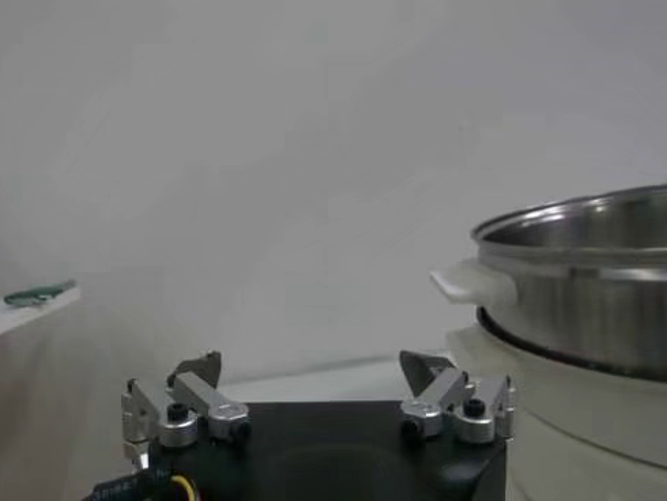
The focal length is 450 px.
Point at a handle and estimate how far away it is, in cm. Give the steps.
Location: (470, 282)
Opposite edges: (434, 282), (513, 282)
Apparent size = 513 - 434 = 79 px
Real size ≈ 5.9 cm
Distance from the camera = focal length · real size / apparent size = 450 · 5.9 / 79 = 33.6 cm
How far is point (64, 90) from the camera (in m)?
0.684
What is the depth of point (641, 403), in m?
0.248
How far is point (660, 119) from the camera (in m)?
0.605
